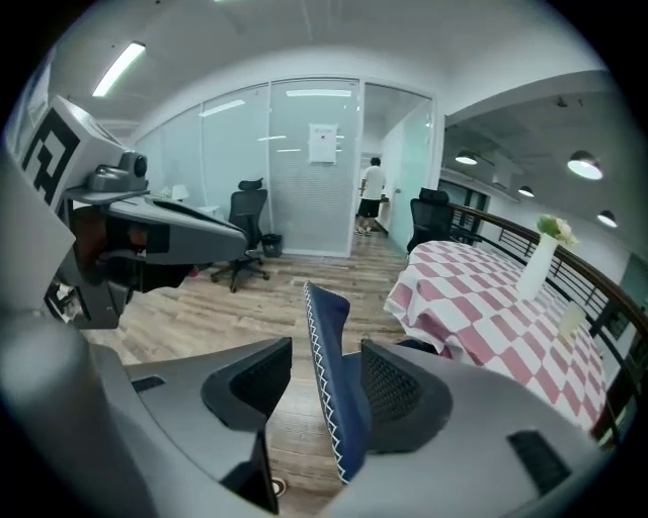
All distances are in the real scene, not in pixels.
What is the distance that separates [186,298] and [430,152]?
3242mm

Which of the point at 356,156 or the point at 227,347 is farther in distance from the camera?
the point at 356,156

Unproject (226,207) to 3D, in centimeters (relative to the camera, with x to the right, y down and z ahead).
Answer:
(-143.0, -81.5, 193.6)

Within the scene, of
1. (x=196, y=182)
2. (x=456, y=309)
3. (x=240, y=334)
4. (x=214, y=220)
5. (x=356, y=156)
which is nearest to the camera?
(x=214, y=220)

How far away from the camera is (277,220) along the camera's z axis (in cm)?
201.7

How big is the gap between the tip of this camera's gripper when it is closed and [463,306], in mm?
402

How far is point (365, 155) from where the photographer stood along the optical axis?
362.0cm

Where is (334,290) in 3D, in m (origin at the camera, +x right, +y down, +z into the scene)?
(0.103, 0.276, 1.533)

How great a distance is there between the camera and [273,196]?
73.23 inches

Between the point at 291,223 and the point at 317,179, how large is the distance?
2.204 ft

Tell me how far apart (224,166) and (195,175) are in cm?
55.4

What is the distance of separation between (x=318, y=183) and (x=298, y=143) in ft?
1.813

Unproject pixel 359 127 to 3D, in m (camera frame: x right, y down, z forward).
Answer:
(0.409, -1.573, 1.403)

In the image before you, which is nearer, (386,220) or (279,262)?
(279,262)

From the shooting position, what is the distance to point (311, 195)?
6.028 ft

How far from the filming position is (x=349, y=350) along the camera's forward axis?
95.6 cm

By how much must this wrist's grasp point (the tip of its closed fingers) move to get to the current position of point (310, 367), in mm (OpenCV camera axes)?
(-81, 595, 737)

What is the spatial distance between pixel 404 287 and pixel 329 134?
188.6cm

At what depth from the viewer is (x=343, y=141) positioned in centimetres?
149.5

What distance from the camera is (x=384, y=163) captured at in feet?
10.877

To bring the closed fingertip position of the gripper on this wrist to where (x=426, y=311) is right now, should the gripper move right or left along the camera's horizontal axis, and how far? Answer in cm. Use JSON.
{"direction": "right", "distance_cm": 24.3}

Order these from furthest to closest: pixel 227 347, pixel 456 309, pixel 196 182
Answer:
pixel 196 182 > pixel 227 347 > pixel 456 309

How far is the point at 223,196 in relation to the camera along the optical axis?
6.090ft

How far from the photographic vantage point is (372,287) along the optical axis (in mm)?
1601

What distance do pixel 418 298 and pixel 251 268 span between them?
66.63 inches

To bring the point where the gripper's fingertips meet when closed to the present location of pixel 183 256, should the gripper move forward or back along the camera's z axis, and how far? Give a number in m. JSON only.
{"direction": "back", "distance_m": 0.025}

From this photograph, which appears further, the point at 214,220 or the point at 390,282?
the point at 390,282
